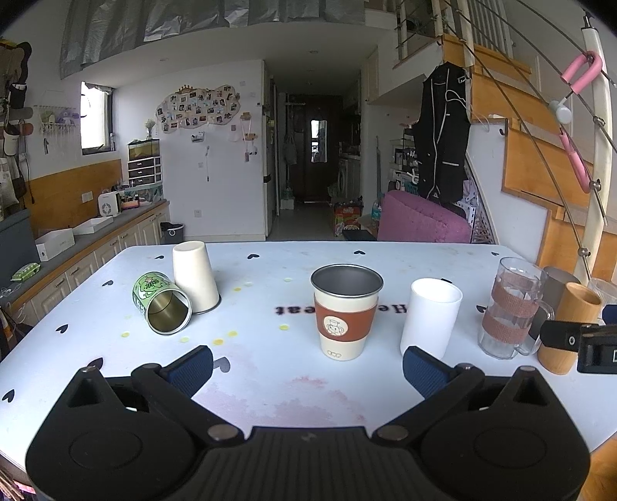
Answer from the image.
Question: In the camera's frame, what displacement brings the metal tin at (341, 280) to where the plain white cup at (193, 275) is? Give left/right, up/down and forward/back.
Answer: 21.5 centimeters left, 0.8 centimeters up and 6.9 centimeters forward

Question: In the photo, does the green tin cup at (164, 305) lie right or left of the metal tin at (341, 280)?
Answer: Left

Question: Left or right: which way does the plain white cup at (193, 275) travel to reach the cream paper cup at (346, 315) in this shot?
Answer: Right

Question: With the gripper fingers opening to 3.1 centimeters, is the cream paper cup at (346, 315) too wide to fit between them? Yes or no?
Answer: Yes

